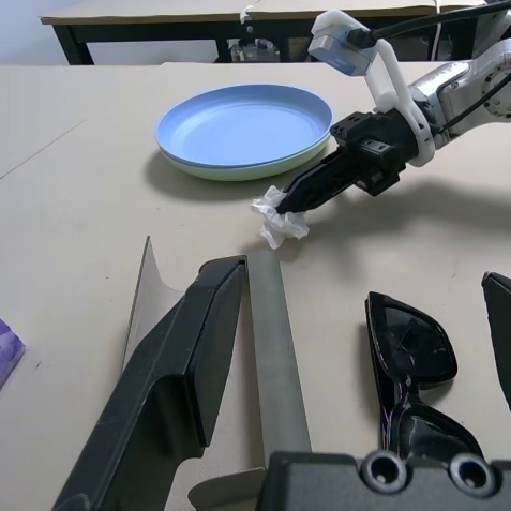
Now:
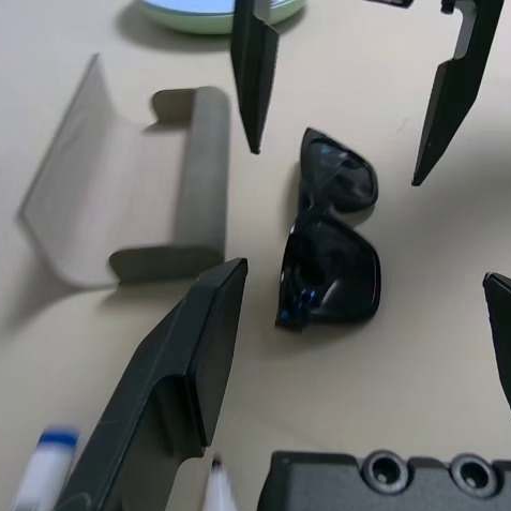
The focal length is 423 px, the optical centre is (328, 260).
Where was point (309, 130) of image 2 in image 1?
[371, 293]
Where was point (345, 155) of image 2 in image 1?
[409, 315]
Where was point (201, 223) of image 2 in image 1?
[286, 430]
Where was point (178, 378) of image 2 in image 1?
on the gripper
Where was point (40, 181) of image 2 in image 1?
hidden
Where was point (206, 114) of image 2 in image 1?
[261, 284]
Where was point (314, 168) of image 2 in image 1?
[386, 341]
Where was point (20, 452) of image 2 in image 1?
out of view
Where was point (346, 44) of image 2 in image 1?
hidden
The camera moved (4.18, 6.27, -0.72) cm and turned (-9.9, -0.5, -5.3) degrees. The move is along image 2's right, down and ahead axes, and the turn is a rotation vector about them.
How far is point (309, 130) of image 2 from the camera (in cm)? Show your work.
Same point in image 1: (371, 293)
Lens distortion: small
Without the rotation = (371, 293) rotated by (9.9, 0.5, 5.3) degrees = (375, 224)
Shift in y = 224 − 130 = 94 px
Pixels from centre = 224 − 260 = -36 px
Depth = (focal length × move down − pixels from centre × move ahead) ÷ shift = (423 × 6.27 − (-36) × (-0.72)) ÷ 94 = (2652.21 − 25.92) ÷ 94 = 2626.29 ÷ 94 = 27.9 cm
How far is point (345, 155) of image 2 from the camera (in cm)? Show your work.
Same point in image 1: (409, 315)
Lens distortion: small
Without the rotation = (409, 315) rotated by (9.9, 0.5, 5.3) degrees = (410, 249)
Shift in y = 249 − 155 = 94 px
Pixels from centre = 249 − 260 = -11 px
Depth = (focal length × move down − pixels from centre × move ahead) ÷ shift = (423 × 6.27 − (-11) × (-0.72)) ÷ 94 = (2652.21 − 7.92) ÷ 94 = 2644.29 ÷ 94 = 28.1 cm
